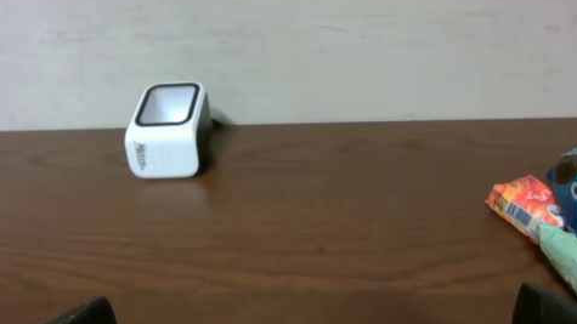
Determine whether the scanner located at column 168, row 132 or point column 389, row 94 is closer to the camera.
Answer: the scanner located at column 168, row 132
How far apart are point column 224, row 47 and the scanner located at column 168, row 132 in real space, point to point?
Answer: 175 millimetres
Depth estimate for point column 224, row 47, please.
Answer: 572 millimetres
